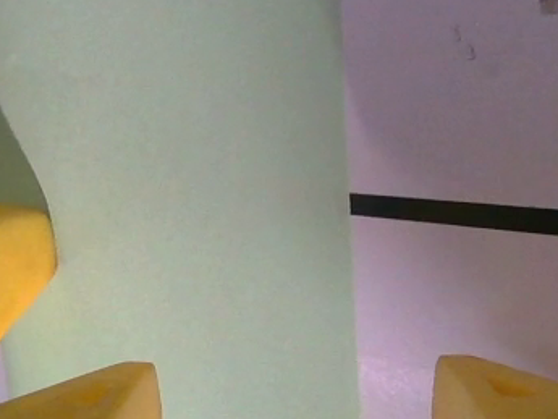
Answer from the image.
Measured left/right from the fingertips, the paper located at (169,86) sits 2.5 cm left.
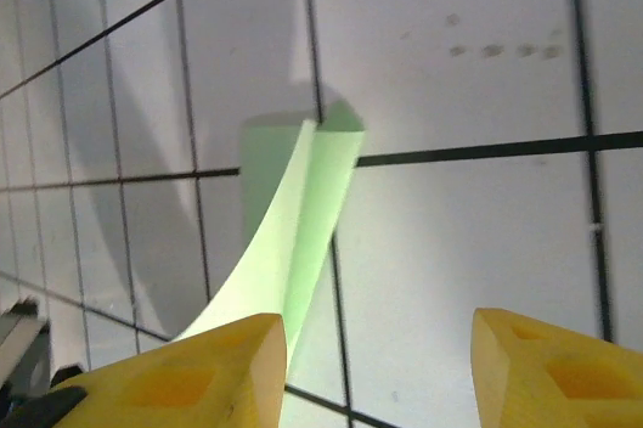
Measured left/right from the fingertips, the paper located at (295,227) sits 3.2 cm left.
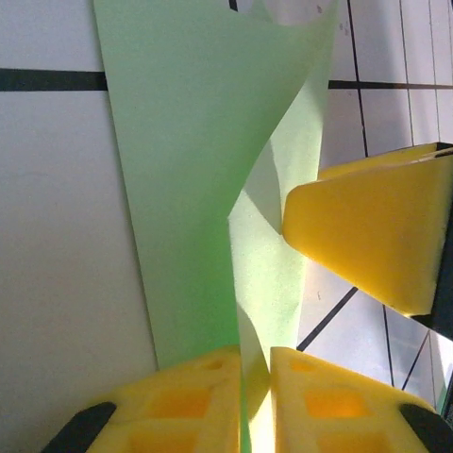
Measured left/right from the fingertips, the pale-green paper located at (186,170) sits 1.9 cm left.
